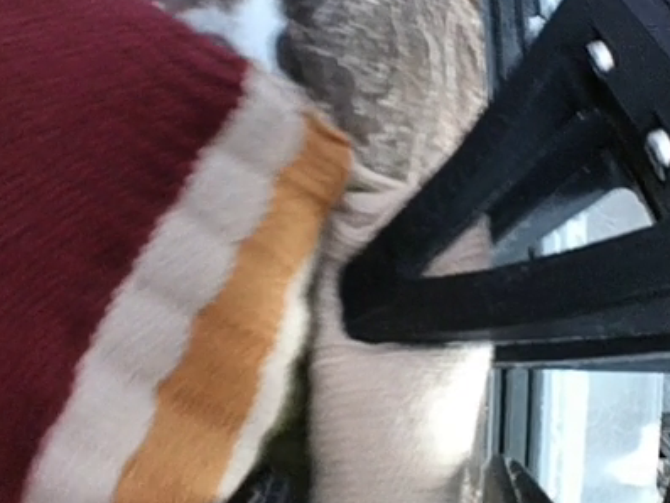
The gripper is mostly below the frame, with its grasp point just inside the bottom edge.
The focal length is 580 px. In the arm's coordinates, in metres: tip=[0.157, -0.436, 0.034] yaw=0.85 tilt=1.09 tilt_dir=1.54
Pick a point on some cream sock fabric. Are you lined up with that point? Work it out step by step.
Cream sock fabric: pixel (394, 409)
Where the gripper would land, going straight down: (386, 484)
Gap right in the image ≈ 0.001 m
Gap up in the image ≈ 0.014 m
Image right, in the arm's axes = (cos(yaw), sin(yaw)) = (cos(0.85), sin(0.85)) = (0.660, 0.751)
Image up, in the arm's axes = (-sin(yaw), cos(yaw)) = (-0.751, 0.660)
Move = gap right × image right + gap up × image up = 0.001 × (0.660, 0.751) + 0.014 × (-0.751, 0.660) = (-0.010, 0.010) m
New position = tip + move = (0.157, -0.436) + (-0.010, 0.010) = (0.147, -0.426) m
Distance to move = √((-0.010)² + 0.010²) = 0.014 m
Lined up (within 0.02 m)? 0.014 < 0.02, so yes
